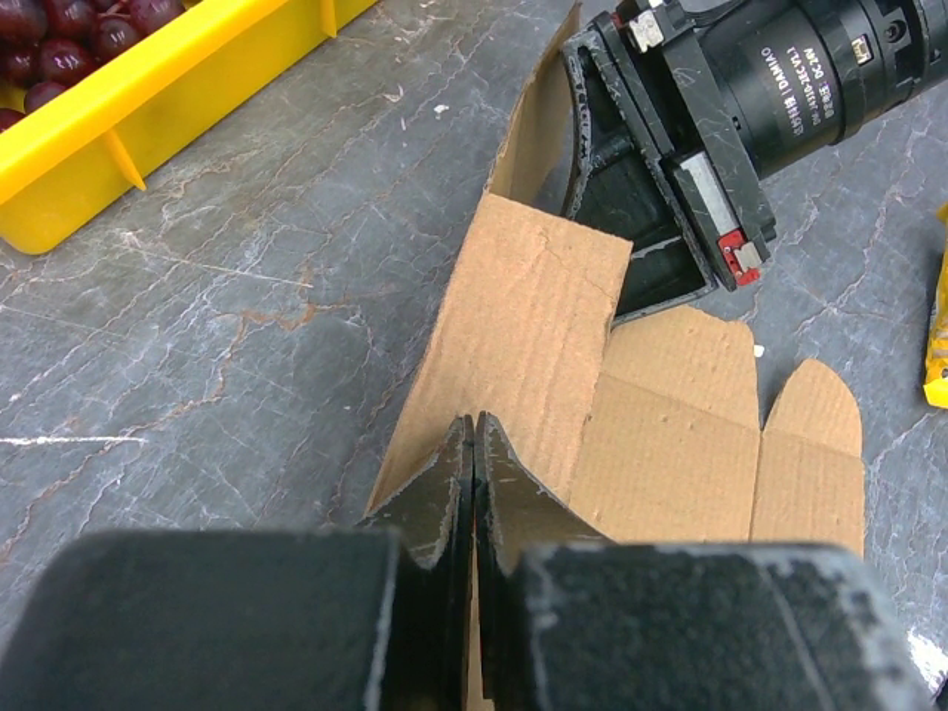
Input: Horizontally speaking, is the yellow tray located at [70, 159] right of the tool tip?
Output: no
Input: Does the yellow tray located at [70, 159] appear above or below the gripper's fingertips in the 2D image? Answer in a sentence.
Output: In the 2D image, the yellow tray located at [70, 159] is above the gripper's fingertips.
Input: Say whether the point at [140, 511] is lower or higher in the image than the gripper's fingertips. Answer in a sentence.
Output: In the image, the point at [140, 511] appears lower than the gripper's fingertips.
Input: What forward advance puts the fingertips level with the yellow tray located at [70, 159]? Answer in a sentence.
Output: That'd be 10.8 cm.
